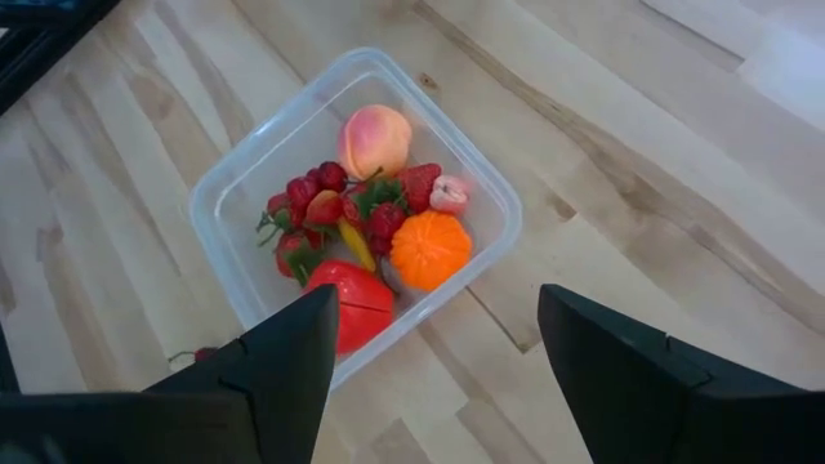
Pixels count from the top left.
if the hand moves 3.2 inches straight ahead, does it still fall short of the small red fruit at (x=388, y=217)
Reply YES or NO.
YES

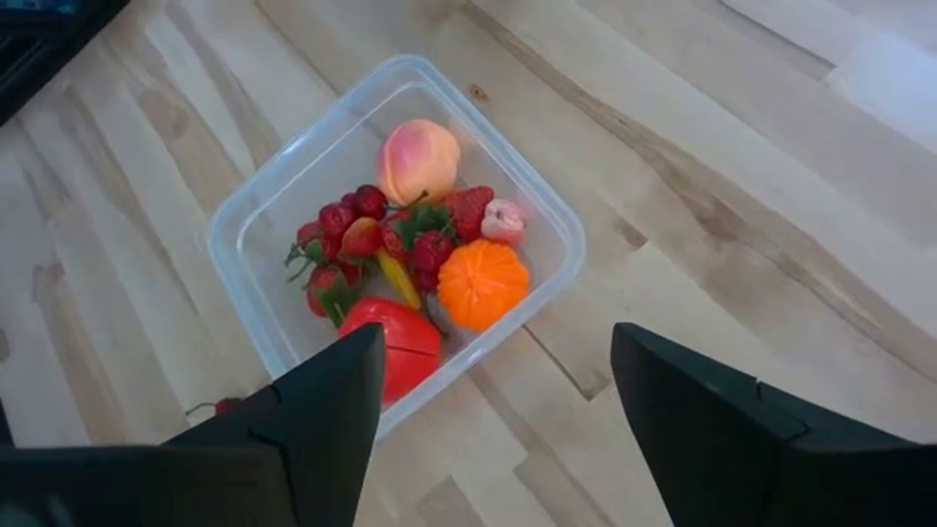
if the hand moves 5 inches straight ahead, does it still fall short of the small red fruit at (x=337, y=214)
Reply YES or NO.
YES

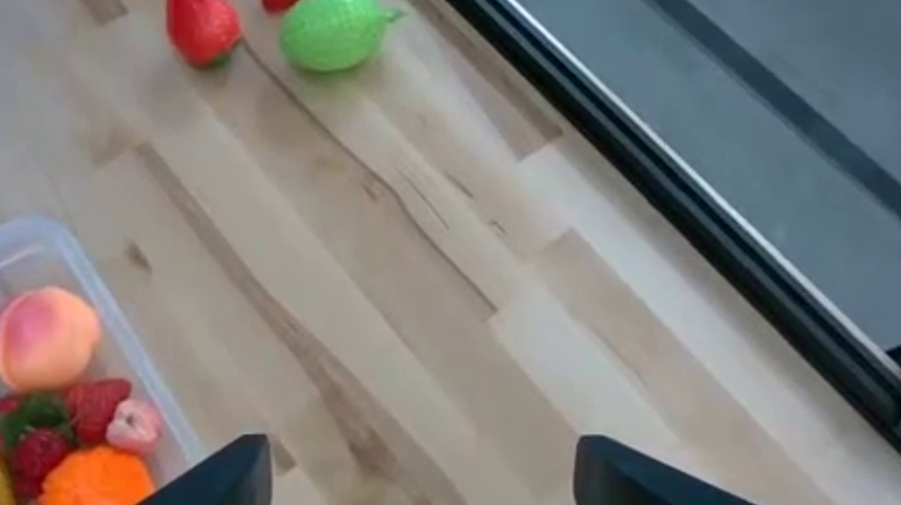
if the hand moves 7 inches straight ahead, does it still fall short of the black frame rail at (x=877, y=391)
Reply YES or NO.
YES

